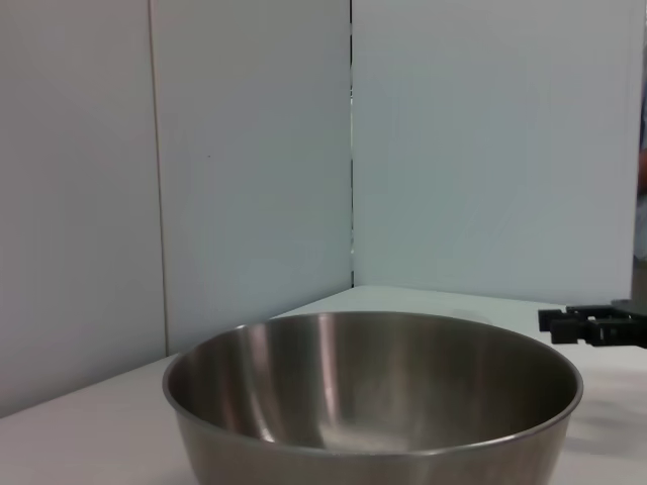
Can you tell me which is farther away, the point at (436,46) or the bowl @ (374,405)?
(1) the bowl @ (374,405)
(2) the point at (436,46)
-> (2) the point at (436,46)
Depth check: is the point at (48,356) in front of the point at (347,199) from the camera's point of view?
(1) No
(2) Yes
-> (2) Yes
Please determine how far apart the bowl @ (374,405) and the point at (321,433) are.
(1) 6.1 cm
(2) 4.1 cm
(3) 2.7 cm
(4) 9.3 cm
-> (2) 4.1 cm
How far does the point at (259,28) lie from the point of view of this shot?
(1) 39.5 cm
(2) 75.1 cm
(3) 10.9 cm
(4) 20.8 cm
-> (2) 75.1 cm
